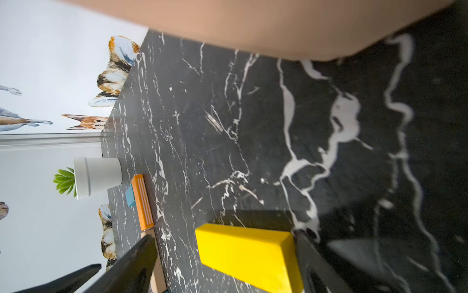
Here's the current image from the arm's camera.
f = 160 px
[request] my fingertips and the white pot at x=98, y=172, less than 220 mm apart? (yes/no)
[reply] No
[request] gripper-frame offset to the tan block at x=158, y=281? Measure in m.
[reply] 0.105 m to the left; 0.190 m down; 0.074 m forward
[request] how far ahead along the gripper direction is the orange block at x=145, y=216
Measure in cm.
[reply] 12.8 cm
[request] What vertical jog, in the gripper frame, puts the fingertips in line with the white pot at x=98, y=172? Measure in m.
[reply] 0.125 m down
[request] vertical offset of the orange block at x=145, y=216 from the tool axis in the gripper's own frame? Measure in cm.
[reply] 12.2 cm down
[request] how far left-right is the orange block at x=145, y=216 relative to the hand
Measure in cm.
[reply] 13.4 cm to the left
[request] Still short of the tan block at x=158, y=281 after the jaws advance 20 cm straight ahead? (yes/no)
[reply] No
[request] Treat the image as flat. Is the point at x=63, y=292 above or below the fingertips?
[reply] Below
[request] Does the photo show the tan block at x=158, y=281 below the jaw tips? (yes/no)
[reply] Yes
